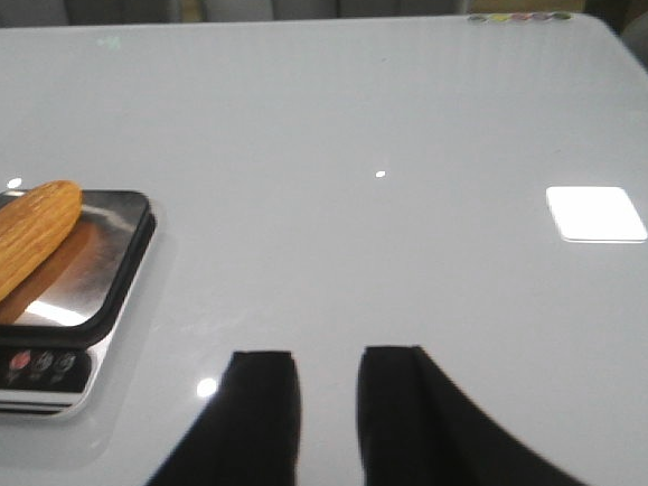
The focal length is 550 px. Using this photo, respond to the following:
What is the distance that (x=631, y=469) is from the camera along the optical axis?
31.1 centimetres

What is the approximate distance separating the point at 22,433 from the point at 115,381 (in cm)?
5.9

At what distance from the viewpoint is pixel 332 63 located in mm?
693

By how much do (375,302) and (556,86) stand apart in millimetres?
383

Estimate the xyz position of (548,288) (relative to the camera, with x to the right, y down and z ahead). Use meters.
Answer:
(0.165, 0.033, 0.409)

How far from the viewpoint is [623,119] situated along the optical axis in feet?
1.875

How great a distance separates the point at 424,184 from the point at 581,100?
232 mm

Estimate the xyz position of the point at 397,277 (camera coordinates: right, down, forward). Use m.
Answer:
(0.056, 0.026, 0.422)

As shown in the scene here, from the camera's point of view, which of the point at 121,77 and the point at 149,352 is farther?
the point at 121,77

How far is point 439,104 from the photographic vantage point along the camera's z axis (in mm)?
608

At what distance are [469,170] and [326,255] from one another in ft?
0.568

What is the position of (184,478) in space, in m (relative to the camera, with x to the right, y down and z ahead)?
(-0.020, 0.033, 0.078)

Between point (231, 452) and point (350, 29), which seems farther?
point (350, 29)

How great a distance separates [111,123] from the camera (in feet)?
1.988

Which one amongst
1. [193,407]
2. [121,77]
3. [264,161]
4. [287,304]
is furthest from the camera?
[121,77]

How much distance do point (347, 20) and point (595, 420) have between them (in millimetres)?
638

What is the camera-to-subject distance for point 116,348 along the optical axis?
1.242 ft

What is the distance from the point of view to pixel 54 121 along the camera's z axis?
0.614 m

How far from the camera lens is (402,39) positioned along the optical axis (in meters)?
0.736

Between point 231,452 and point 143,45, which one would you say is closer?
point 231,452

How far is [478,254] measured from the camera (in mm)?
437

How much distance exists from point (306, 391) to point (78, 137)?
15.77 inches

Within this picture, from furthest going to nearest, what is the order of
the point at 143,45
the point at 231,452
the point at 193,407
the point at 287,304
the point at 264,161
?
the point at 143,45 → the point at 264,161 → the point at 287,304 → the point at 193,407 → the point at 231,452
